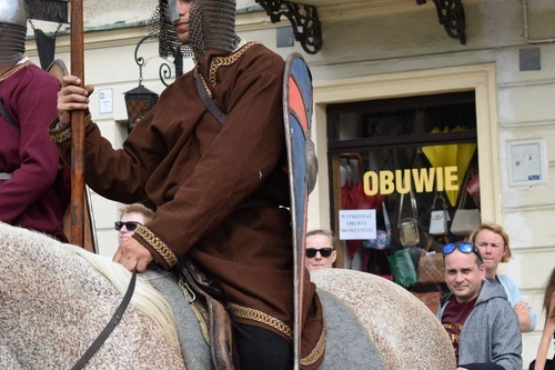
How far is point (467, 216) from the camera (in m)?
12.32
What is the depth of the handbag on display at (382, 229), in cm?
1276.6
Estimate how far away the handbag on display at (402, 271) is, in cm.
1253.1
